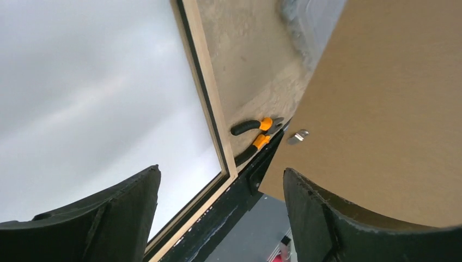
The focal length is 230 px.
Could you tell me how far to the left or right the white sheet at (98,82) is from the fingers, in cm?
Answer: Measured left/right from the fingertips, the white sheet at (98,82) sits 10 cm left.
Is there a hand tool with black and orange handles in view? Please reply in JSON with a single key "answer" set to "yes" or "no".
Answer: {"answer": "yes"}
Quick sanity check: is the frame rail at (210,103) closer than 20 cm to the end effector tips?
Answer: Yep
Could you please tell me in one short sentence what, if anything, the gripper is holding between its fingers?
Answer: The gripper isn't holding anything between its fingers.
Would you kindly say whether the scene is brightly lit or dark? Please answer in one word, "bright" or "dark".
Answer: bright
